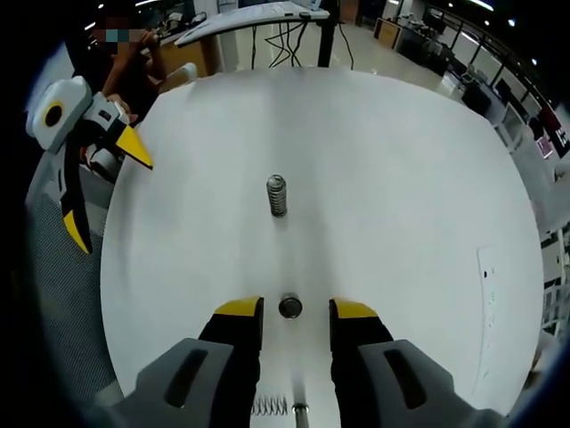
Distance from the sprung pin near 277,194 to point 274,144? Report lengths in cm.
Answer:
approx 11.2 cm
Determine whether the sprung pin near 277,194 is positioned at a distance of less than 9 cm from the camera.
Answer:
nope
distance camera point 216,299
Report lengths in cm.
Answer:
Roughly 16.2 cm.
i need the depth for point 142,226
Report lengths in cm.
Answer:
Depth: 18.5 cm.
Find the distance between point 199,157 and the camera. Report lengths in cm.
Answer:
Estimated at 22.2 cm.
What distance is point 411,94 from the camera at? Report lengths in cm.
Answer:
About 32.1 cm from the camera.
Give the depth of point 273,352 relative to the camera. Report lengths in cm.
Answer:
Around 14.5 cm.
